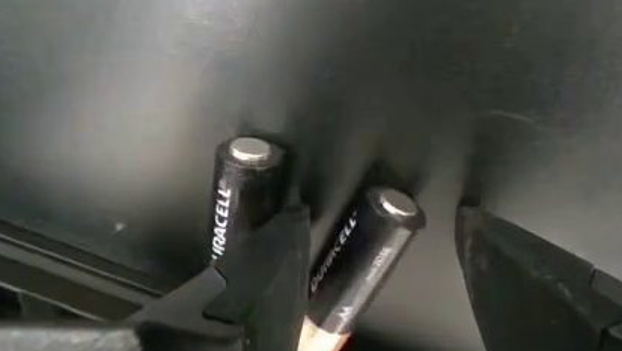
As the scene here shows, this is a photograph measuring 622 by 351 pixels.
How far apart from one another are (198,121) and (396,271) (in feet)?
0.19

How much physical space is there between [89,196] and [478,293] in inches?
3.54

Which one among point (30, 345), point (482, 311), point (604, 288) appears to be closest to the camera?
point (30, 345)

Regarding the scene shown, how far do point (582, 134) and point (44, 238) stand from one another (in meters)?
0.13

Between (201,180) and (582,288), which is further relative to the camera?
(201,180)

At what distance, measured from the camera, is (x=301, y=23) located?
9.3cm

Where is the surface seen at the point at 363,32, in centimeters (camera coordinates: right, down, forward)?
(1.0, -2.7, 9.2)

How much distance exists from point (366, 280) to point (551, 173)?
0.145 feet

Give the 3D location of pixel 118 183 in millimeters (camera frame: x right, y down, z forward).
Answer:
(-45, 2, 116)

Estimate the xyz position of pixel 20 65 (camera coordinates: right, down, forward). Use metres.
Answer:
(-0.063, -0.024, 0.107)

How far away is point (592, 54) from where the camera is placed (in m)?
0.09

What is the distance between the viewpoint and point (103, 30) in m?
0.10

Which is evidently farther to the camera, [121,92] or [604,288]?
[121,92]

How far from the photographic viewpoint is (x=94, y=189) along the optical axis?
11.8cm

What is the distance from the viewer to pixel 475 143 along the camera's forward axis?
98mm

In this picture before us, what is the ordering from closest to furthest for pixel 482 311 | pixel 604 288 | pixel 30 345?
pixel 30 345 → pixel 604 288 → pixel 482 311

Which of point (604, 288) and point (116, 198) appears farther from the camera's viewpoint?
point (116, 198)

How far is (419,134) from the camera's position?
0.10m

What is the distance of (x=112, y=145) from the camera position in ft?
0.37

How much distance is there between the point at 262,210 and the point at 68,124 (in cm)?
5.0

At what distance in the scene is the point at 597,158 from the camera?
0.311 ft

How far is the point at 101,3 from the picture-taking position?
0.322ft

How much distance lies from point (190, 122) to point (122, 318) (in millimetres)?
47
